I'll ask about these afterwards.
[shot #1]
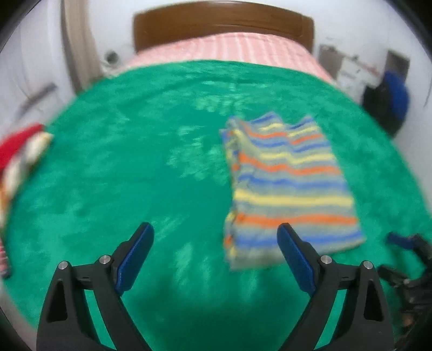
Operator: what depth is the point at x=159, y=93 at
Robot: ~46.8 cm
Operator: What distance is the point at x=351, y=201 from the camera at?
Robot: ~20.9 cm
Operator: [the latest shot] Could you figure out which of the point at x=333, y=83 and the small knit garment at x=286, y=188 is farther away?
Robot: The point at x=333, y=83
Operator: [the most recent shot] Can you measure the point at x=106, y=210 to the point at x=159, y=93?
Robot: ~41.2 cm
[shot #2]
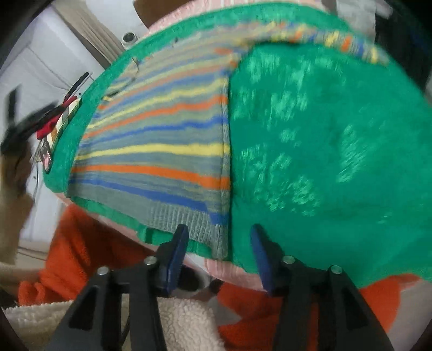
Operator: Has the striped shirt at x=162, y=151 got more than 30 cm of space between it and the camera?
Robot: No
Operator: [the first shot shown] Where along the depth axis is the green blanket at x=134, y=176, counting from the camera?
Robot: ~25.4 cm
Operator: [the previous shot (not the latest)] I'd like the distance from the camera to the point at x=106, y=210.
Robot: ~21.2 cm
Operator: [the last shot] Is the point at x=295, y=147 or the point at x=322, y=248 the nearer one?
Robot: The point at x=322, y=248
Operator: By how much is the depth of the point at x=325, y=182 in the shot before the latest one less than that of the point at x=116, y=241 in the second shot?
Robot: 14.0 cm
